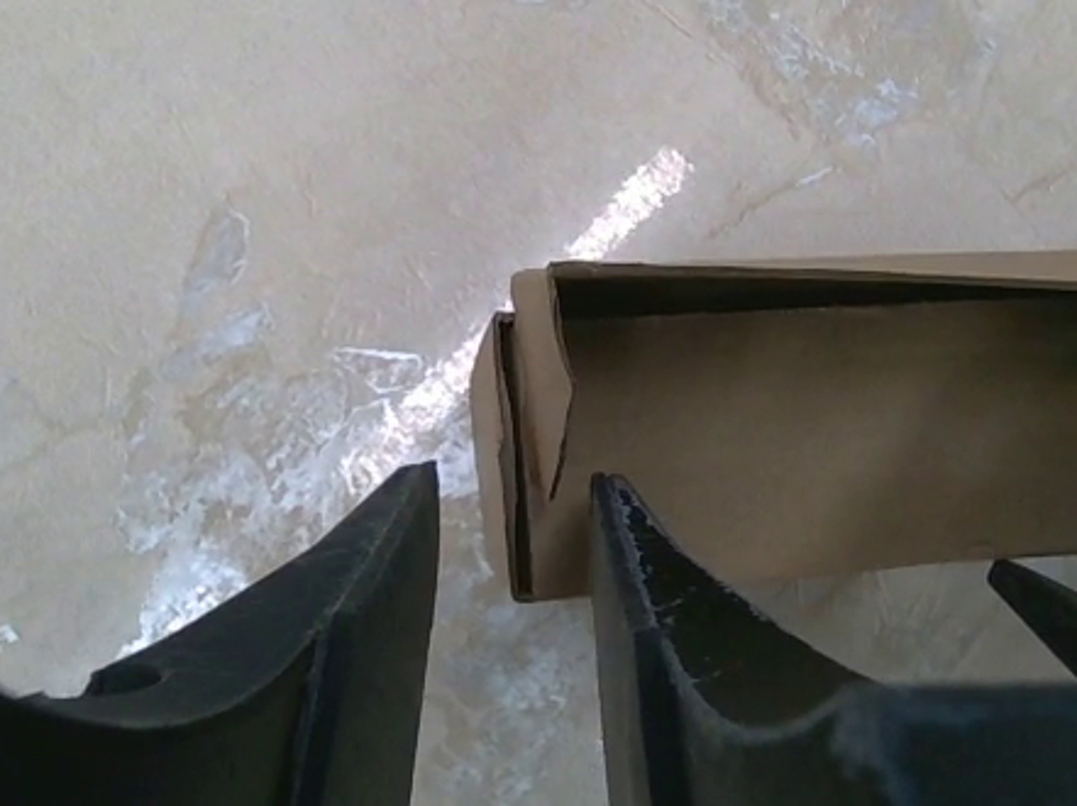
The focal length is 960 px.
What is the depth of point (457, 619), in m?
0.245
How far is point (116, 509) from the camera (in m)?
0.240
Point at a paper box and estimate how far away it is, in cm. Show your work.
Location: (846, 413)
Opposite edges: (899, 256), (906, 564)
Apparent span = sqrt((906 - 899)^2 + (564 - 256)^2) = 308 px
Physical span: about 5.5 cm
Distance from the camera = focal length * physical span / apparent span = 960 * 5.5 / 308 = 17.1 cm
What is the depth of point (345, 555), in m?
0.106
